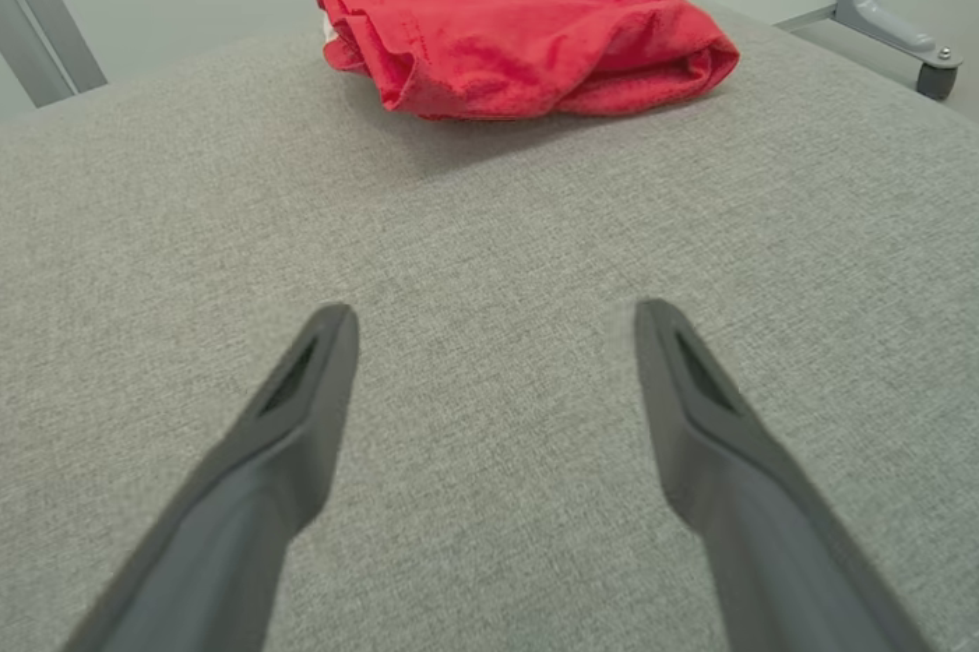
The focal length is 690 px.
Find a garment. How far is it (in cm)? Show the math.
Pixel: (504, 21)
Edge pixels: (324, 27), (702, 12)
Span in the image = √((702 - 324)² + (27 - 12)²) = 378 px
Physical span ≈ 16.0 cm
Depth = focal length × physical span / span in the image = 690 × 16.0 / 378 = 29.2 cm
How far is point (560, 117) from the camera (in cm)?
29.6
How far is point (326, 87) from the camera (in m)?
0.352
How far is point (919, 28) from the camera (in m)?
0.978
